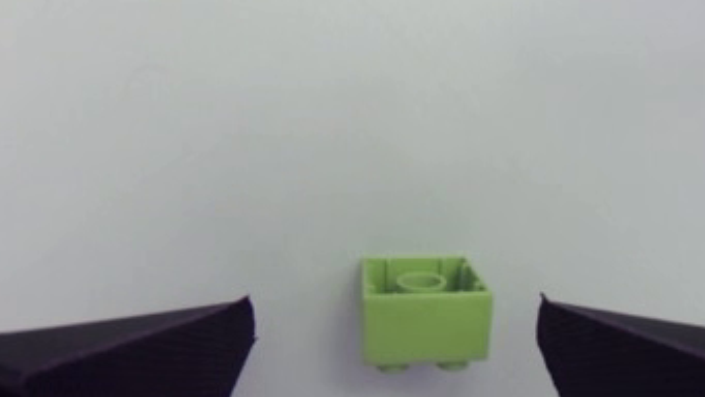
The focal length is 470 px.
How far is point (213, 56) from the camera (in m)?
0.126
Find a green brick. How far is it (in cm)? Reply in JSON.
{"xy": [424, 309], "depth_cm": 10.8}
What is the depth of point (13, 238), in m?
0.130
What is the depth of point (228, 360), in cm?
9.1
